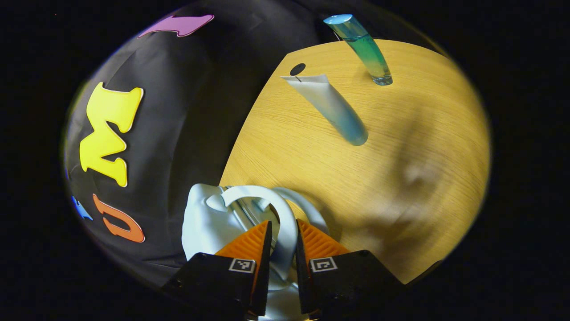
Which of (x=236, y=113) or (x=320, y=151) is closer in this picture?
(x=320, y=151)

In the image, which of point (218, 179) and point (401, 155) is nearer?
point (401, 155)

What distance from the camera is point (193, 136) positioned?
0.32 meters

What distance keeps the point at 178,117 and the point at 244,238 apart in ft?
1.19

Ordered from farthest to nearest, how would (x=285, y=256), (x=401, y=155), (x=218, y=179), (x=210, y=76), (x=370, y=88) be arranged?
(x=218, y=179) → (x=210, y=76) → (x=370, y=88) → (x=401, y=155) → (x=285, y=256)

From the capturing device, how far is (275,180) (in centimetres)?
28.1

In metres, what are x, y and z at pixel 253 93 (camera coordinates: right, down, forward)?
(-0.093, -0.232, 0.371)

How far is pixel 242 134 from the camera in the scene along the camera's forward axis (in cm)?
39.6

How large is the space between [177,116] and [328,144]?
369mm

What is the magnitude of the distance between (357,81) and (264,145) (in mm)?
261

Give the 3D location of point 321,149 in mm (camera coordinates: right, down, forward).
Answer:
(62, -24, 227)

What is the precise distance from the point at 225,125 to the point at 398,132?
40.1 centimetres

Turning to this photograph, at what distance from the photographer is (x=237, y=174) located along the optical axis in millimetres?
382

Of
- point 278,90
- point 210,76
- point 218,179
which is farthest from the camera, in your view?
point 218,179

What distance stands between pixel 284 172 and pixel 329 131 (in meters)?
0.12

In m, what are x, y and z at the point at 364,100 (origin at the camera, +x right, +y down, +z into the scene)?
(0.130, -0.113, 0.182)

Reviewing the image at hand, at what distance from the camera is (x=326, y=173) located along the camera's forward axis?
211 mm

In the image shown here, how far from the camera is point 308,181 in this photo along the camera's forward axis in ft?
0.75

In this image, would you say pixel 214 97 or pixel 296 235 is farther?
pixel 214 97

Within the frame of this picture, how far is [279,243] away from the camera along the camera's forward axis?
10.3 cm

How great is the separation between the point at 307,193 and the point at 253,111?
1.060 ft

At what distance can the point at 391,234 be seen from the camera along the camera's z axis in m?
0.12

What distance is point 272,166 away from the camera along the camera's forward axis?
0.985 feet
